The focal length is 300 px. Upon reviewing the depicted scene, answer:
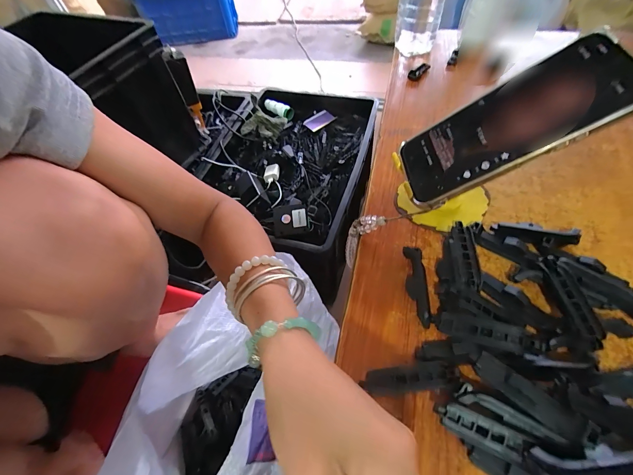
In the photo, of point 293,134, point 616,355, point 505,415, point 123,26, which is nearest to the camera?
point 505,415

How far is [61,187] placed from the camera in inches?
6.63

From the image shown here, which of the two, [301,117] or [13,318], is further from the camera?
[301,117]

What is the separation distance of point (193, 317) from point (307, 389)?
10.44 inches

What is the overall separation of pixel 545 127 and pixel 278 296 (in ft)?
0.785

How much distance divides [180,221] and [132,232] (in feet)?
0.262

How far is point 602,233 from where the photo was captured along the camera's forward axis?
291 mm

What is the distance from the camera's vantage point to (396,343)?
249 millimetres

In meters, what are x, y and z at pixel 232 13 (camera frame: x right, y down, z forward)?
(-0.555, -1.480, 1.956)

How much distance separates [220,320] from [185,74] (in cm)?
75.9

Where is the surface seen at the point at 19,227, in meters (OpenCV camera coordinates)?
(-0.147, -0.005, 0.147)

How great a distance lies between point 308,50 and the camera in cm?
185.6

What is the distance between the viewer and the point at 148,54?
0.641 meters

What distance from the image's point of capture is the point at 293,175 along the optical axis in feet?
2.826

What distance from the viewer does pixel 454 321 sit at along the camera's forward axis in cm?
24.1

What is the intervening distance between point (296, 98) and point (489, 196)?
849 millimetres

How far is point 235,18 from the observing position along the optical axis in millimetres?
1989

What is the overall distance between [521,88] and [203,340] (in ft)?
1.388

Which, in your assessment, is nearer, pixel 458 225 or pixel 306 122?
pixel 458 225

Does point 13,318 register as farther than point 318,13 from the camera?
No

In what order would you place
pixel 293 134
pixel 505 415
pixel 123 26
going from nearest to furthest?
pixel 505 415, pixel 123 26, pixel 293 134

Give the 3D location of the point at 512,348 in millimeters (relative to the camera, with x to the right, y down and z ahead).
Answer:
(145, 82, 219)

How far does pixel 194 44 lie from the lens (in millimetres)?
2047
